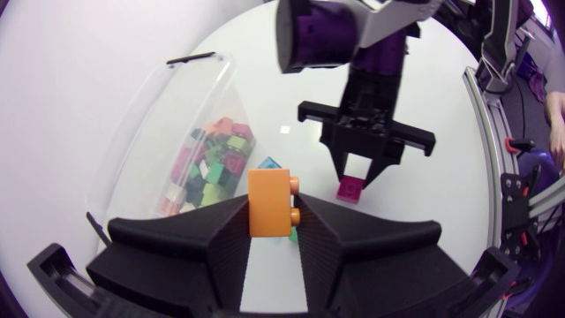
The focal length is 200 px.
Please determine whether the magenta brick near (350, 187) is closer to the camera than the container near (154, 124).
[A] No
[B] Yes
[B]
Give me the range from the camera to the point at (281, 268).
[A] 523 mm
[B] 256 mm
[B]
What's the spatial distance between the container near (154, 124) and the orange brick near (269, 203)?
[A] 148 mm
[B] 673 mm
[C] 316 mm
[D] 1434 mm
[C]
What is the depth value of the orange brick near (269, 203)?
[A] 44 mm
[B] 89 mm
[B]
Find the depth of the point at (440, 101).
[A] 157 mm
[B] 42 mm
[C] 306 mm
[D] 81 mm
[C]
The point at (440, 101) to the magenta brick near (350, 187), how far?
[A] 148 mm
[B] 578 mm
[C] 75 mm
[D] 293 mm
[D]
